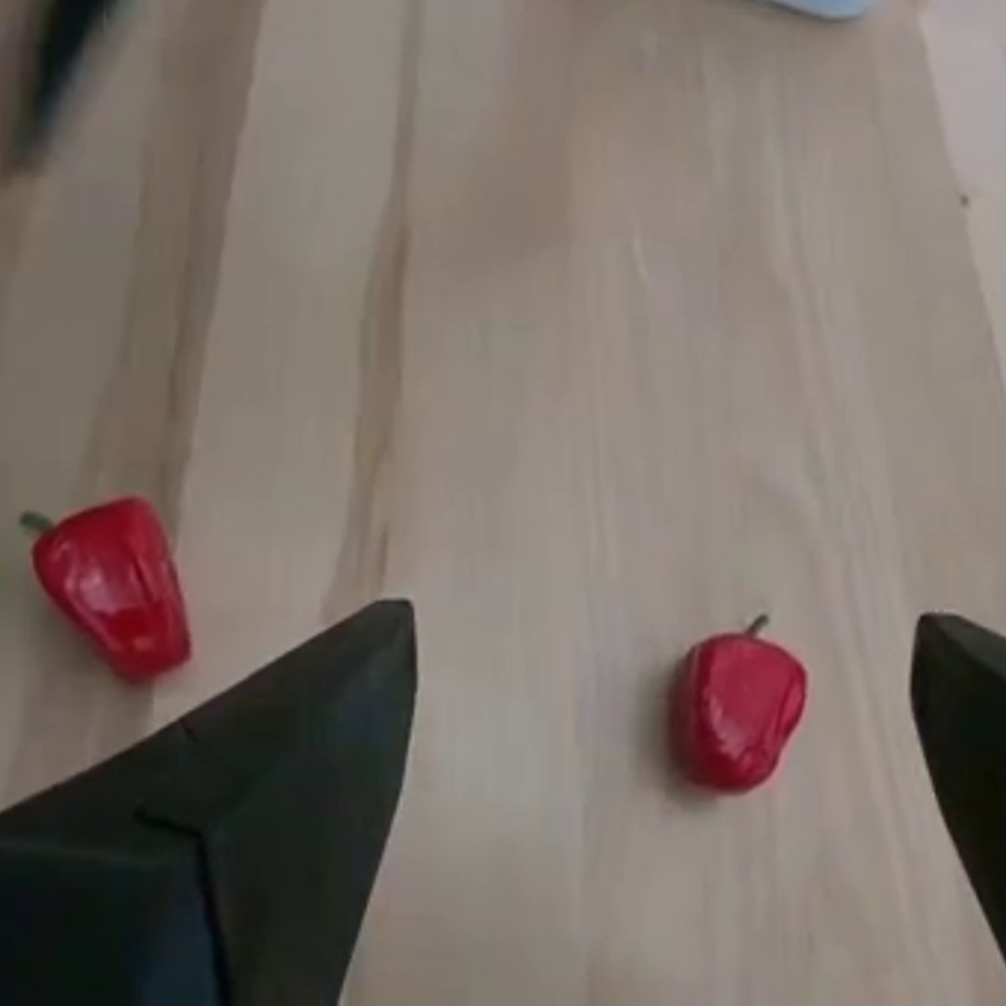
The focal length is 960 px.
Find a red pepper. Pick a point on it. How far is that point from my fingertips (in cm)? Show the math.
Where the fingertips would meet: pixel (676, 643), depth ≈ 10.9 cm
Red pepper: pixel (102, 557), depth ≈ 19.0 cm
Forward = object depth - fingertip depth = 19.0 - 10.9 = 8.1 cm
Right of the fingertips ≈ -10.7 cm
Down from the fingertips ≈ -0.3 cm
Distance = √(forward² + right² + down²) = √(8.1² + (-10.7)² + (-0.3)²) = 13.4 cm
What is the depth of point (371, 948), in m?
0.195
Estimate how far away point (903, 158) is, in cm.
33.5
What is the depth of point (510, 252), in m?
0.274
